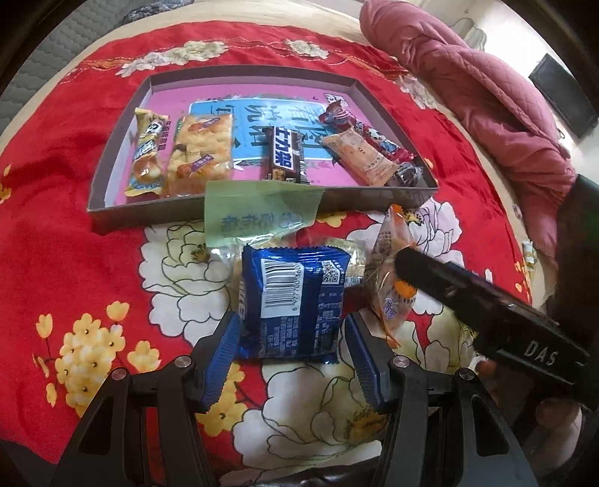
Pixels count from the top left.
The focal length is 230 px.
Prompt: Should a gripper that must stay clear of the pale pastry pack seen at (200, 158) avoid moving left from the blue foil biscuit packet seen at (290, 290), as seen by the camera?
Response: Yes.

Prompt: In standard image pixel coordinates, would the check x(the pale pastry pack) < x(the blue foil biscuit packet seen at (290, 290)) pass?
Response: Yes.

